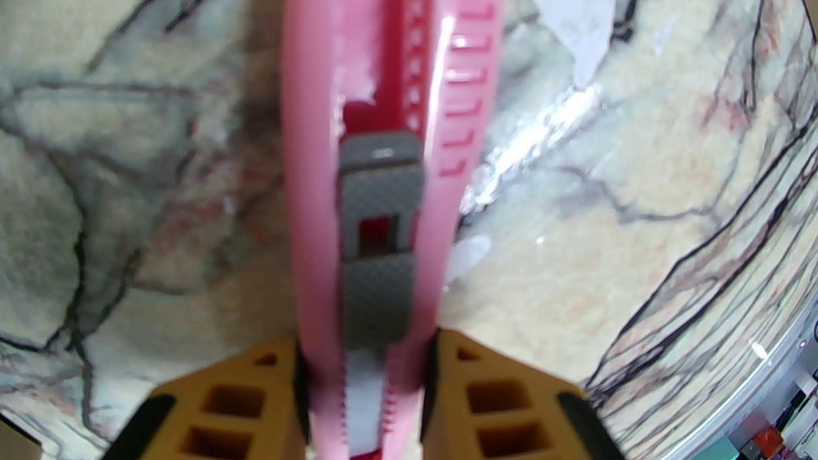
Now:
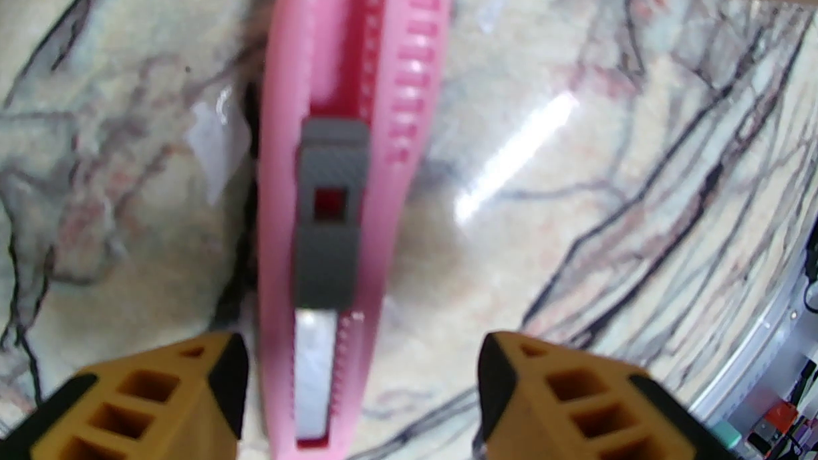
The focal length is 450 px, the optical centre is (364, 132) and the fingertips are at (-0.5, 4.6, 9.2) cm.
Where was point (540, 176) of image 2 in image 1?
[668, 199]
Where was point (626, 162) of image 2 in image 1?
[728, 191]
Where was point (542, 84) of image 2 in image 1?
[688, 112]
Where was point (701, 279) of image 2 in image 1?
[750, 302]
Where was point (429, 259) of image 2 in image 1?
[564, 275]
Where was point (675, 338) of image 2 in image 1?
[717, 355]
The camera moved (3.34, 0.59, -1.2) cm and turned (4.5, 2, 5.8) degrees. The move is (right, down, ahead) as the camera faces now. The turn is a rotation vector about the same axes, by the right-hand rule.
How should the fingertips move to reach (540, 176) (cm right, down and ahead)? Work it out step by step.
Same point in image 1: (668, 199)
Lens distortion: too large to triangulate
Depth ≈ 10.9 cm
Right of the camera ≈ 4.6 cm
Down from the camera ≈ 1.1 cm
From the fingertips = (right, down, depth) − fingertips = (4.6, 1.1, 10.9) − (-0.5, 4.6, 9.2) = (5.1, -3.5, 1.7) cm
Between the fingers? no
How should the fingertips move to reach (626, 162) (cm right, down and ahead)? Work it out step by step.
Same point in image 1: (728, 191)
Lens distortion: too large to triangulate
Depth ≈ 11.5 cm
Right of the camera ≈ 7.8 cm
Down from the camera ≈ 0.9 cm
From the fingertips = (right, down, depth) − fingertips = (7.8, 0.9, 11.5) − (-0.5, 4.6, 9.2) = (8.3, -3.7, 2.3) cm
Between the fingers? no
